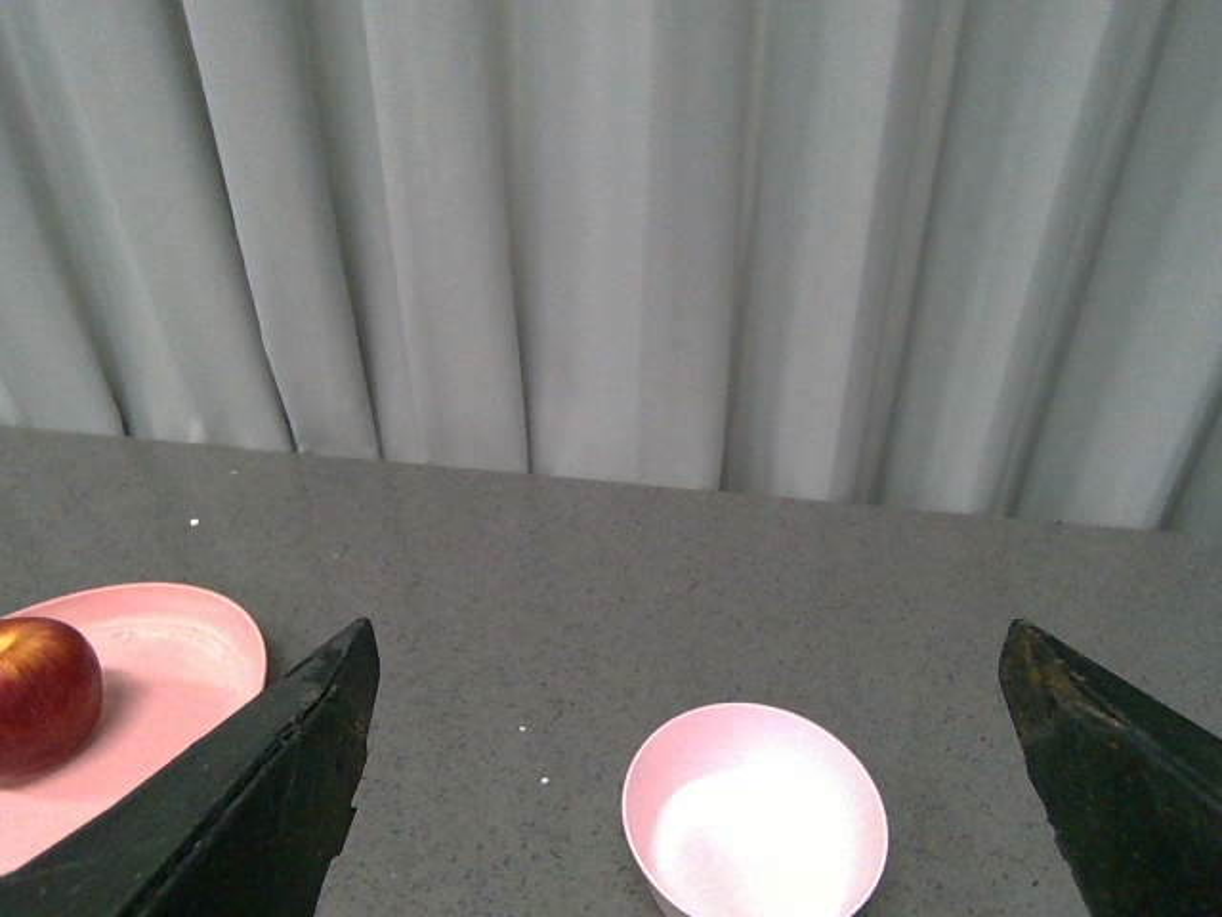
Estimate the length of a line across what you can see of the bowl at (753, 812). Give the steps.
True size ≈ 12.4 cm
Edge pixels: (623, 810), (883, 810)
Size in pixels = 883 − 623 = 260 px
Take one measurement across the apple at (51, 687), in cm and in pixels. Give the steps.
True size ≈ 8.2 cm
Edge pixels: (51, 619), (51, 767)
Size in pixels = 767 − 619 = 148 px
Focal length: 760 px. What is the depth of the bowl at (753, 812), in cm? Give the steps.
Distance from the camera = focal length × true size ÷ size in pixels = 760 × 12.4 ÷ 260 = 36.2 cm
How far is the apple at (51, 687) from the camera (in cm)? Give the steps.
Distance from the camera = focal length × true size ÷ size in pixels = 760 × 8.2 ÷ 148 = 42.1 cm
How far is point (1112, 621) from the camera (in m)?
0.53
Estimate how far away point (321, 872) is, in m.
0.09
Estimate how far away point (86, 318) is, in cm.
69.8
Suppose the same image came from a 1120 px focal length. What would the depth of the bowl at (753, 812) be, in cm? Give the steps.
Distance from the camera = focal length × true size ÷ size in pixels = 1120 × 12.4 ÷ 260 = 53.4 cm
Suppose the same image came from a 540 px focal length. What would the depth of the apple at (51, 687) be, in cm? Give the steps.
Distance from the camera = focal length × true size ÷ size in pixels = 540 × 8.2 ÷ 148 = 29.9 cm
